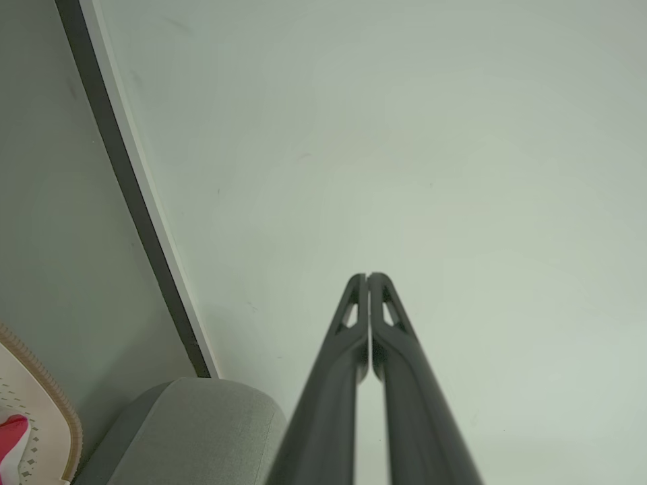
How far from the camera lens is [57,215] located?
57.9cm

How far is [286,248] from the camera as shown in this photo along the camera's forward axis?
0.73 metres

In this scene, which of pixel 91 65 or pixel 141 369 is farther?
pixel 141 369

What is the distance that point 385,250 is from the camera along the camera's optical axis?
0.70m

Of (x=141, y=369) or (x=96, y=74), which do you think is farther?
(x=141, y=369)

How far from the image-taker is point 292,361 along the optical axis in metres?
0.91

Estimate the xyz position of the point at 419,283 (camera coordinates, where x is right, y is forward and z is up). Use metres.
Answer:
(0.221, 0.729, -0.093)

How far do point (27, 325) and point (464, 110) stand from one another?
77.2 centimetres

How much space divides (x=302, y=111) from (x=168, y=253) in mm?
438

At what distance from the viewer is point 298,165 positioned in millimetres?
641

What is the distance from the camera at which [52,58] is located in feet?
1.87

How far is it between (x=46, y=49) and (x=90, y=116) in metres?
0.12

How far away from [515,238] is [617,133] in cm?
25.3

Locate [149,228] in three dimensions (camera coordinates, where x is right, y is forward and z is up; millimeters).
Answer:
(-372, 753, 31)

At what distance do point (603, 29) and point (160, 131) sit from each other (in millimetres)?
768

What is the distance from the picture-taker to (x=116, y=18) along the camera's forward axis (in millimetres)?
569

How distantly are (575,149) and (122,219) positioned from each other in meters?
0.90

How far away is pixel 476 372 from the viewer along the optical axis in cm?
84.0

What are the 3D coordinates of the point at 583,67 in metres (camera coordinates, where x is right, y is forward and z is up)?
(0.422, 0.487, 0.288)

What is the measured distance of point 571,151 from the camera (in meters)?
0.55

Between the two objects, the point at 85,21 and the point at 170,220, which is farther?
the point at 170,220
